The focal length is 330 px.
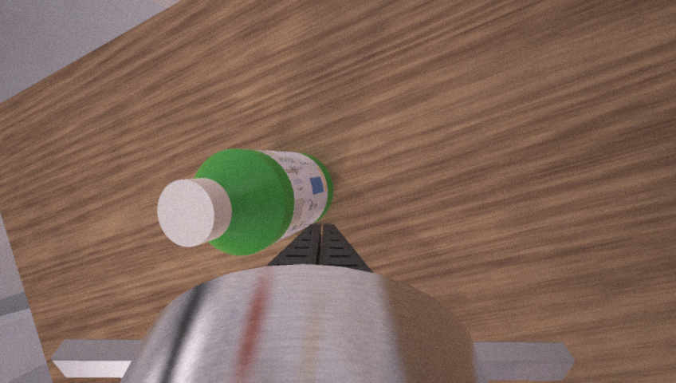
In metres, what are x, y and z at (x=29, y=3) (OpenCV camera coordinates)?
(-1.123, -0.684, 1.215)

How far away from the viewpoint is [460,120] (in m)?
0.232

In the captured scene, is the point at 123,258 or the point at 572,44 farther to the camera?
the point at 123,258

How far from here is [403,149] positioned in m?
0.244

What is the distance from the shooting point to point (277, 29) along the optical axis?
10.35 inches

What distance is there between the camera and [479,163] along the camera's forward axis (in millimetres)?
231

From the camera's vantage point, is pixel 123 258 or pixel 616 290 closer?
pixel 616 290

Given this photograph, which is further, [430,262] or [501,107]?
[430,262]

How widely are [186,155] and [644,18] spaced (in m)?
0.339

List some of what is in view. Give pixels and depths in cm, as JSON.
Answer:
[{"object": "bottle", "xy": [245, 200], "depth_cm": 16.2}]

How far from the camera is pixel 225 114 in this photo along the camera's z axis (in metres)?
0.282

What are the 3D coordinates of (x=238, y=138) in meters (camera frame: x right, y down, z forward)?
(-0.084, -0.045, 0.281)

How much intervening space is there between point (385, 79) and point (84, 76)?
29.0cm

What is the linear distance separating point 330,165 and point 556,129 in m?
0.155

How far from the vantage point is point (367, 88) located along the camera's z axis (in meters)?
0.248

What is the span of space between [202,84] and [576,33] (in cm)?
27.7

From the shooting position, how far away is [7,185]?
1.192 feet

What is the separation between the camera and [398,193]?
248 millimetres
